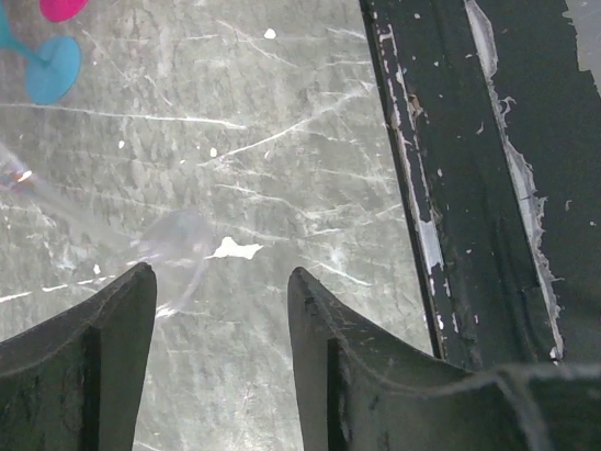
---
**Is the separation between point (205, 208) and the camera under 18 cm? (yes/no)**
no

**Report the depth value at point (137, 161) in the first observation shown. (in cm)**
39.6 cm

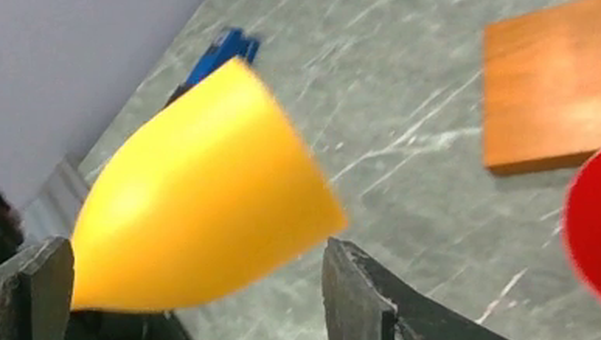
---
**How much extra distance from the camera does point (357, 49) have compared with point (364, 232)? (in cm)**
8.7 cm

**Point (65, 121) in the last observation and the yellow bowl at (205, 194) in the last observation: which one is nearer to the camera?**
the yellow bowl at (205, 194) in the last observation

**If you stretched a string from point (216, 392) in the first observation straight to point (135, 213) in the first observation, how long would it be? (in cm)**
16.0 cm

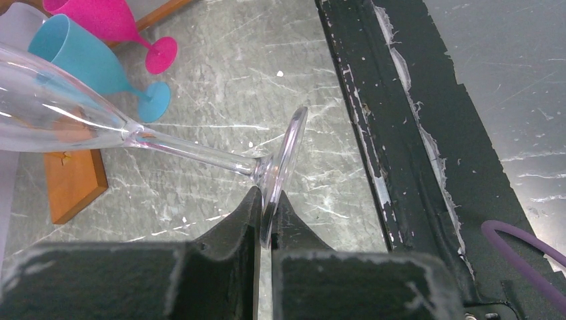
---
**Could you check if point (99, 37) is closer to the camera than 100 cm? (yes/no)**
yes

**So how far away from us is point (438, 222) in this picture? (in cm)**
27.7 cm

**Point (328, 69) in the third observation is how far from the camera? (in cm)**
37.0 cm

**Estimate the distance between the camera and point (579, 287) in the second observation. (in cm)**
43.0 cm

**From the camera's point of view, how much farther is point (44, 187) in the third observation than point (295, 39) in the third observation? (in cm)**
15.8 cm

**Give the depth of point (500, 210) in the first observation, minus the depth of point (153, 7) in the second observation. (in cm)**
-47.4 cm

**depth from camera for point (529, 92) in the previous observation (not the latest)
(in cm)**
48.4 cm

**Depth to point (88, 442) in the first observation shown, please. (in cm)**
8.0 cm

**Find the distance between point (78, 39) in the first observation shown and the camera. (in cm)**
44.8 cm

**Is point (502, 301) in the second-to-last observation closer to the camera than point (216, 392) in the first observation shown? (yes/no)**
no

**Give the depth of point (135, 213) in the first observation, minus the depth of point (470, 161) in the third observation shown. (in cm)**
10.9 cm

